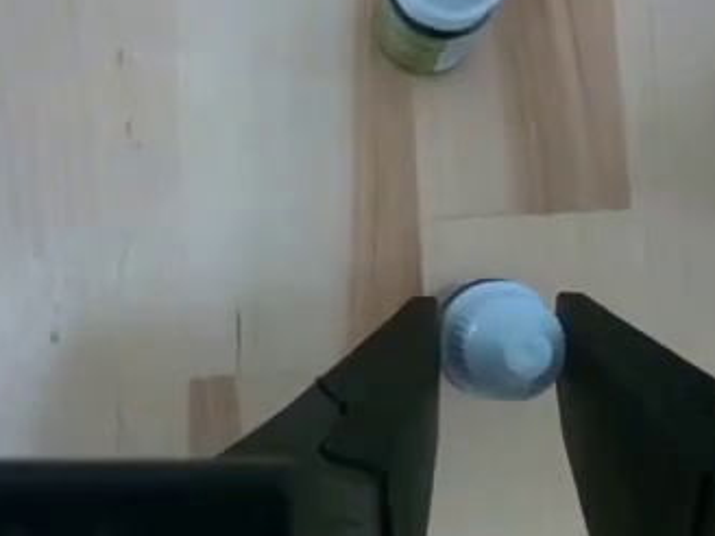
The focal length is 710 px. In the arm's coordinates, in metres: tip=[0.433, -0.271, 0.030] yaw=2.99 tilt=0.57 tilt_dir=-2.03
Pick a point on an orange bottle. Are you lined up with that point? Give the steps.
Orange bottle: pixel (498, 338)
Spot straight below the gripper: (503, 329)
Gap right in the picture ≈ -0.006 m
Gap up in the picture ≈ -0.001 m
Picture right, in the arm's axes = (cos(yaw), sin(yaw)) = (cos(2.99), sin(2.99)) = (-0.989, 0.151)
Picture up, in the arm's axes = (-sin(yaw), cos(yaw)) = (-0.151, -0.989)
Move = gap right × picture right + gap up × picture up = -0.006 × (-0.989, 0.151) + (-0.001) × (-0.151, -0.989) = (0.006, 0.000) m
Goal = tip + move = (0.433, -0.271) + (0.006, 0.000) = (0.439, -0.271) m
Distance to move = √(0.006² + 0.000²) = 0.006 m
Lined up (within 0.02 m)? 0.006 < 0.02, so yes
